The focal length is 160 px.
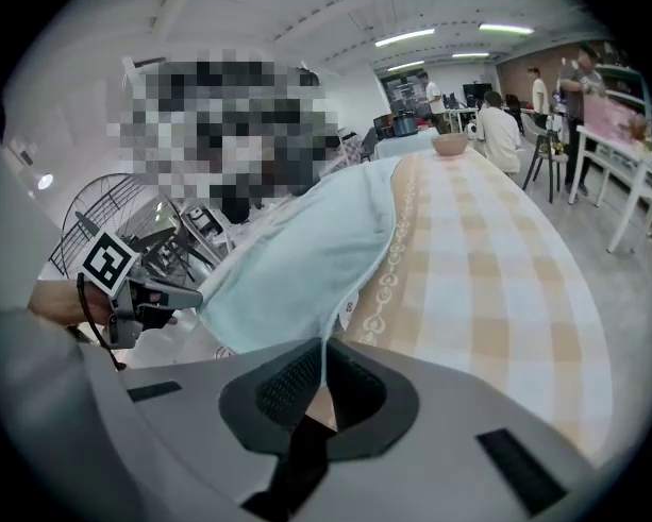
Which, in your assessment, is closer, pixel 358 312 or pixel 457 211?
pixel 358 312

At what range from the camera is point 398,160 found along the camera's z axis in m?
0.460

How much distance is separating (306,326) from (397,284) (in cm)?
10.1

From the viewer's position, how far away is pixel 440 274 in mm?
138

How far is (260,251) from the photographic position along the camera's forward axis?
1.044 feet

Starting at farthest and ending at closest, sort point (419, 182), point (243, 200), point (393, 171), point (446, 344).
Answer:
1. point (243, 200)
2. point (393, 171)
3. point (419, 182)
4. point (446, 344)

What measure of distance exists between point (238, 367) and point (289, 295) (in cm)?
12.4

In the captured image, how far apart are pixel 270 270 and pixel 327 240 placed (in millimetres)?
100

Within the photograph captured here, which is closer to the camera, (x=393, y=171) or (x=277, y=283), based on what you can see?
(x=277, y=283)

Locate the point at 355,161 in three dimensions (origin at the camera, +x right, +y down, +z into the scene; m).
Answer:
(0.482, -1.614, 2.302)

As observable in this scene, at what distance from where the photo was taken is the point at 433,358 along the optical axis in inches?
3.69

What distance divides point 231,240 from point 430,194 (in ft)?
3.506

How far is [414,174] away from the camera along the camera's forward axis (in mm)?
328

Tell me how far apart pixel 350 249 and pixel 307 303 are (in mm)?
88

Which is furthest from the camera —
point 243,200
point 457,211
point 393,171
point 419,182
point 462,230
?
point 243,200

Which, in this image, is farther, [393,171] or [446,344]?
[393,171]

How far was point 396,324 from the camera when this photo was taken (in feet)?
0.417

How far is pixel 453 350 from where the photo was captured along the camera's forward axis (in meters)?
0.090

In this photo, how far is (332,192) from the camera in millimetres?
417

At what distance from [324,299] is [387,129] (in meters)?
2.230

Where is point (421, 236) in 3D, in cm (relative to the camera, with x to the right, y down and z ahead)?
(12.3, -3.1, 18.6)

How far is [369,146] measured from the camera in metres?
2.249

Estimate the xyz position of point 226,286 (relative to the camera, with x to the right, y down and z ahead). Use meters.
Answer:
(-0.179, 0.046, 0.257)
